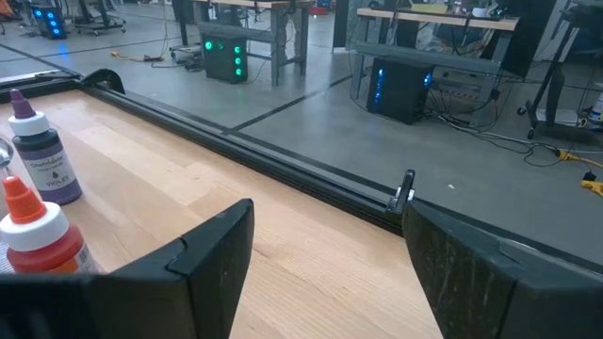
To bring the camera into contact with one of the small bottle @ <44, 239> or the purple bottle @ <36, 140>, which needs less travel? the small bottle
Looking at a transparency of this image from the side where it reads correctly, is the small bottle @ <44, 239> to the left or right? left
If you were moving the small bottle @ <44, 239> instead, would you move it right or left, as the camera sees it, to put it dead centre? right
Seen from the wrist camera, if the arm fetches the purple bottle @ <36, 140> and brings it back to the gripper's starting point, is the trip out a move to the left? yes
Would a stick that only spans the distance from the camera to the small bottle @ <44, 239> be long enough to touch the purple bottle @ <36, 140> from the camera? no
